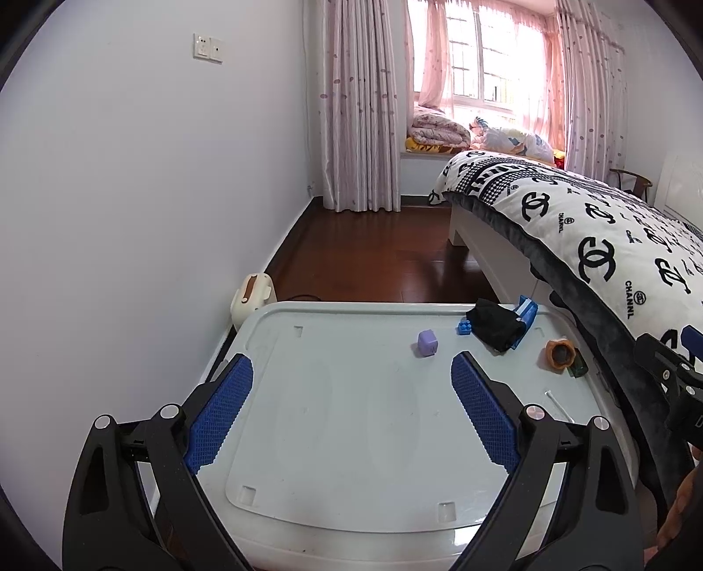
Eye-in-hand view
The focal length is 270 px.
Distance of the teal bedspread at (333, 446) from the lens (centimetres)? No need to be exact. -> I'd need a view that shows the teal bedspread, and this one doesn't.
Work out whether the surface at (219, 213) or the surface at (428, 230) is the more distant one. -> The surface at (428, 230).
